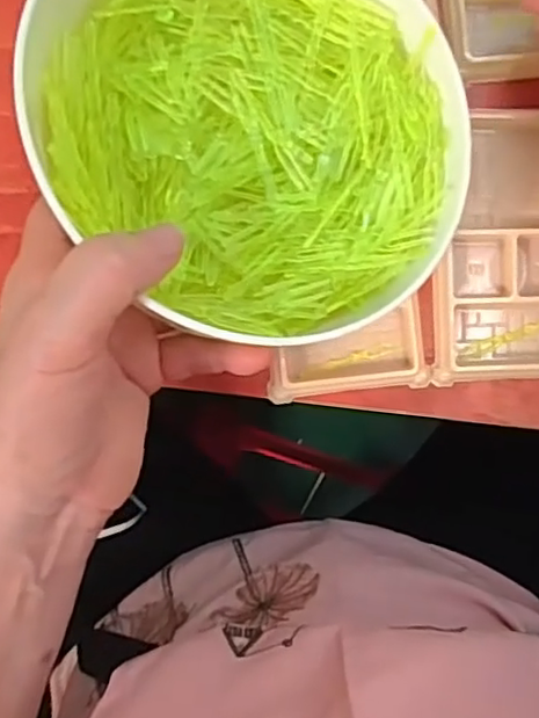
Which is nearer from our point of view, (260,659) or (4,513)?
(4,513)

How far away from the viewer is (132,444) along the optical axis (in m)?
0.29

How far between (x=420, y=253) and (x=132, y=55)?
0.438ft

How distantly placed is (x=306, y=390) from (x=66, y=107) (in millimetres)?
161

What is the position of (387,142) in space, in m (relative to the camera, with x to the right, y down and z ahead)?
(0.049, -0.088, 0.297)

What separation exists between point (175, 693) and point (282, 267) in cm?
17.3

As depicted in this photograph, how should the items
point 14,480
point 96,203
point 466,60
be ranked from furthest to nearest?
point 466,60 > point 96,203 > point 14,480

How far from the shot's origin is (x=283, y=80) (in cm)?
29.5

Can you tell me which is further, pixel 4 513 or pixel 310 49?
pixel 310 49

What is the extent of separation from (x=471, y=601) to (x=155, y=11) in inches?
12.60

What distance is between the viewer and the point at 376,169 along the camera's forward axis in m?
0.29

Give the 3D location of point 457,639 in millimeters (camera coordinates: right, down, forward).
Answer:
(87, 129, 320)

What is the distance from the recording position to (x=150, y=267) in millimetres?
242

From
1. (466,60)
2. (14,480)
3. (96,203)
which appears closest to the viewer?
(14,480)

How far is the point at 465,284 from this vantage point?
14.38 inches

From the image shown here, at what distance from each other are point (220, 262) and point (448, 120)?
108mm

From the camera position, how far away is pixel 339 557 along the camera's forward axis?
387 millimetres

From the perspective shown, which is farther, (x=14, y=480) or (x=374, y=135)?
(x=374, y=135)

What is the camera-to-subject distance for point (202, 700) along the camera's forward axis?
0.924 ft

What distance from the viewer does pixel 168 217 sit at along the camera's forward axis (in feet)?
0.94

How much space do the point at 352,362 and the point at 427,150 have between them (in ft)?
0.38

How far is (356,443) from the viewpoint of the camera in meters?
1.05

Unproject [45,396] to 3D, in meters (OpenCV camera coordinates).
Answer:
(-0.070, 0.012, 0.240)
